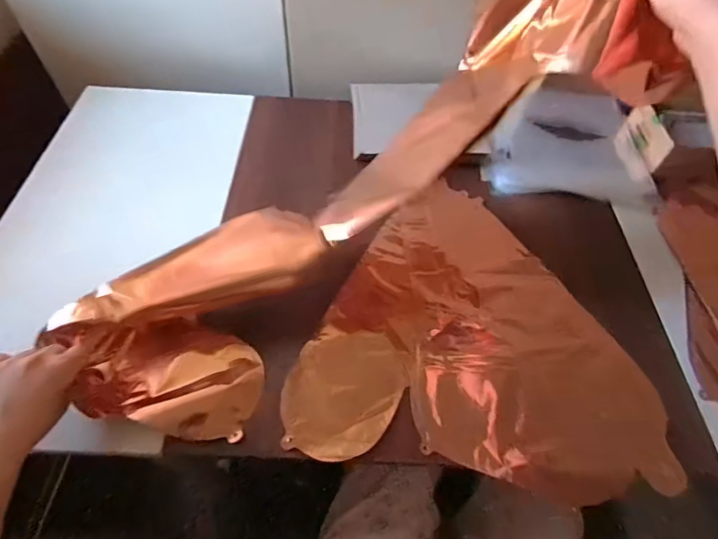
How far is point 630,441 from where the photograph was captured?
1.491ft

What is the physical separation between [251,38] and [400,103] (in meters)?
0.378

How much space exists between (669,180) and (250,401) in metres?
0.675

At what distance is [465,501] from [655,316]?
349 millimetres

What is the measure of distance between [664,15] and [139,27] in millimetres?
859

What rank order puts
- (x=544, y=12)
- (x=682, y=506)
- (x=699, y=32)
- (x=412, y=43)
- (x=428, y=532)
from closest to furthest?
(x=699, y=32), (x=544, y=12), (x=682, y=506), (x=428, y=532), (x=412, y=43)

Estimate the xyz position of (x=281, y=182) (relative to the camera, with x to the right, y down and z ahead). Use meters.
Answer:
(-0.116, -0.129, 0.626)

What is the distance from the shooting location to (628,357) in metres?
0.509

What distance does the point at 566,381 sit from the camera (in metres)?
0.499

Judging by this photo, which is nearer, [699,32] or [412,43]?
[699,32]

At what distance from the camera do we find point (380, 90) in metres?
0.701

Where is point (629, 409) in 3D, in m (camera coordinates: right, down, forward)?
(0.294, 0.152, 0.471)

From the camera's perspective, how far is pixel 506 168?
2.118ft

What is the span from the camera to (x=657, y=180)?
0.659 meters

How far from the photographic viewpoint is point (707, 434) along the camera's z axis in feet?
1.534

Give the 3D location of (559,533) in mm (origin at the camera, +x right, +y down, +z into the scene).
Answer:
(222, 293, 485)

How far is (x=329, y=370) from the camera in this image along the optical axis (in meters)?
0.474

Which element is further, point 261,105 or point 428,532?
point 261,105

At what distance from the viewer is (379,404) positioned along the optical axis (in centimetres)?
45.5

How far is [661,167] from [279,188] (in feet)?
1.905

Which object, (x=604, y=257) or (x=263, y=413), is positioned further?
(x=604, y=257)

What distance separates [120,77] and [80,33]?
0.093 meters

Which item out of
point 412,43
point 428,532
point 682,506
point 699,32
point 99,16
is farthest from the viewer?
point 99,16
